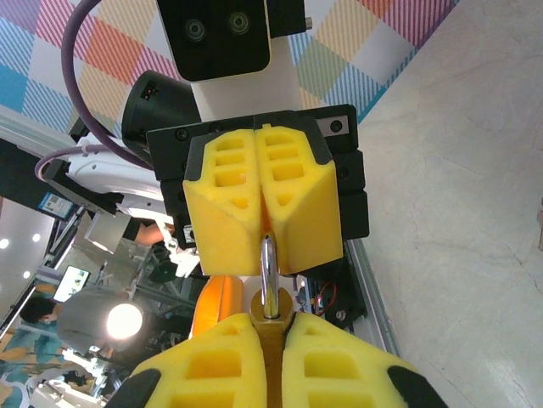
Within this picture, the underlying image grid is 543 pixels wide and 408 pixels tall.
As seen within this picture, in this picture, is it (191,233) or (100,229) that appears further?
(100,229)

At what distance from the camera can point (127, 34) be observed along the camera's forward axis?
0.603 meters

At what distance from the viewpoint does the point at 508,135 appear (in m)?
0.352

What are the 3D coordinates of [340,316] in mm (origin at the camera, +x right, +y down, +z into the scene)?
(99, 151, 451)

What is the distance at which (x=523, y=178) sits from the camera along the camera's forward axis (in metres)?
0.318

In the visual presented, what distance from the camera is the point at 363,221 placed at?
16.6 cm

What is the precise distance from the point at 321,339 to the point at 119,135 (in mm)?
750

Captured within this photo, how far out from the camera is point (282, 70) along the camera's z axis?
0.151m

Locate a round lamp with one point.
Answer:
(125, 321)

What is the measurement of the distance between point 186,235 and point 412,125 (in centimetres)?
44.3

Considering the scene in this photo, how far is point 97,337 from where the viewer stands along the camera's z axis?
218.1 cm

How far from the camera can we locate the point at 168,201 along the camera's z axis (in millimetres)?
165

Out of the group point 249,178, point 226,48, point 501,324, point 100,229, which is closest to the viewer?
point 249,178

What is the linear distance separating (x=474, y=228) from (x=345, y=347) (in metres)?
0.335

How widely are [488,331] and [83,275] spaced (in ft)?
11.557

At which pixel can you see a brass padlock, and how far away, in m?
(273,325), 0.081 m

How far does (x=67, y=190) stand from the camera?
389 millimetres

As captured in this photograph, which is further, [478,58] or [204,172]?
[478,58]

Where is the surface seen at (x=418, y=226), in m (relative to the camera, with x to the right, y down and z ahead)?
(0.187, 0.026, 0.411)
